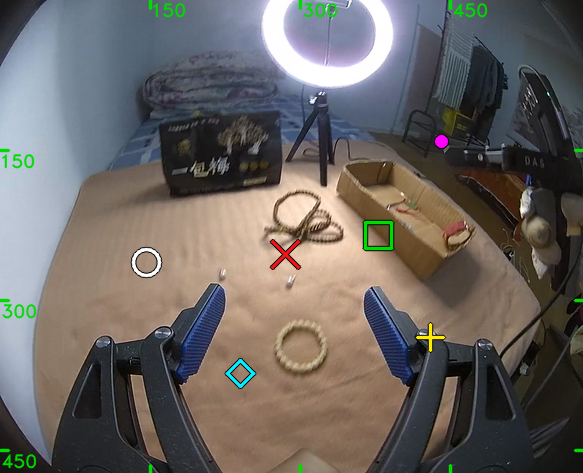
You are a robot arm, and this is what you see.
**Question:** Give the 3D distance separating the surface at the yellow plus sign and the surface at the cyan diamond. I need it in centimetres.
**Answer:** Approximately 20.2 centimeters.

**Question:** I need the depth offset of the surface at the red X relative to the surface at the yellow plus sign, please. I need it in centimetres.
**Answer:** Approximately 25.7 centimeters.

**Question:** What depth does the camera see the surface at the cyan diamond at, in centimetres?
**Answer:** Approximately 19.8 centimeters.

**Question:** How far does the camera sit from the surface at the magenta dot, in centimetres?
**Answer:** Approximately 212.7 centimeters.

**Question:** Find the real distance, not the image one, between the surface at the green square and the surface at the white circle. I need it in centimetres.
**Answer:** Approximately 38.0 centimeters.

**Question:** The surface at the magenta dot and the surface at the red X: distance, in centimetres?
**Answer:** Approximately 278.3 centimeters.

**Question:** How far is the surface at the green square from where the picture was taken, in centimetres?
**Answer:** Approximately 37.1 centimeters.

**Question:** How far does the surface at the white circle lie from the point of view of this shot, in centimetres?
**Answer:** Approximately 28.1 centimeters.

